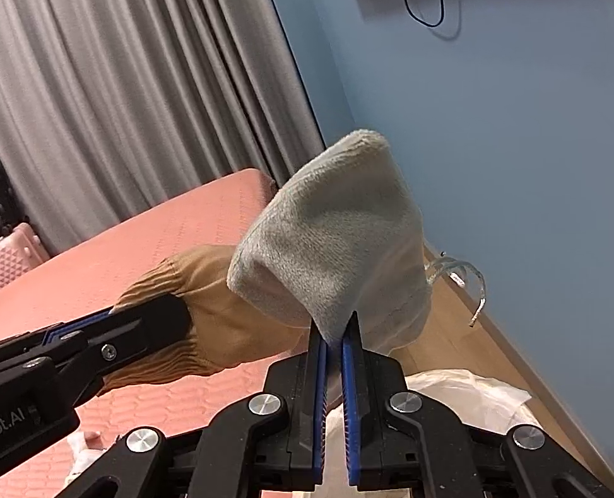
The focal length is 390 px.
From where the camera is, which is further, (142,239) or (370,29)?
(142,239)

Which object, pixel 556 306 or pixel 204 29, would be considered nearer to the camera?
pixel 556 306

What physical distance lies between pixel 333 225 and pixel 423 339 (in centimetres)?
115.6

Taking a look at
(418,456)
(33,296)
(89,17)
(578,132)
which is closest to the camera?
(418,456)

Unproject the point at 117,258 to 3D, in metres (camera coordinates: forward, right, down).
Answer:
(1.175, -0.627, 0.038)

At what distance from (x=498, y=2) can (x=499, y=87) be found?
16.0 cm

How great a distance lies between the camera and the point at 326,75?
5.721 ft

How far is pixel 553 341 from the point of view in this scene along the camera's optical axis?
718 mm

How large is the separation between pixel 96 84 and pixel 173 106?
45.0 centimetres

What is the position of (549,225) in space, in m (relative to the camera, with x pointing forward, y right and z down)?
(0.600, 0.434, -0.038)

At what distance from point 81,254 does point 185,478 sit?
5.180 feet

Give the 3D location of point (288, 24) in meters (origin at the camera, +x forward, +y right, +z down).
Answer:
(1.613, -0.103, -1.056)

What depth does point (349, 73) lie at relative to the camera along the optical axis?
1.512 meters

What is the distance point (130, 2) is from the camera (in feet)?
4.645

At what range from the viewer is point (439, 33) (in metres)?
0.680

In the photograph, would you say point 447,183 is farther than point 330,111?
No

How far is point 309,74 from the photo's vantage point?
174.3cm

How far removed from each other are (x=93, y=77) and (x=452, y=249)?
1.807m

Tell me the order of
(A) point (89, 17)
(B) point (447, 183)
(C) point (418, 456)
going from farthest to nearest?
(A) point (89, 17) → (B) point (447, 183) → (C) point (418, 456)

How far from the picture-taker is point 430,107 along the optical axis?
909 millimetres

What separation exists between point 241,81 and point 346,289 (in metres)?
1.805

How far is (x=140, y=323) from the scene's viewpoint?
125 mm

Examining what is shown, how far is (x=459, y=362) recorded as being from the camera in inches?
40.72
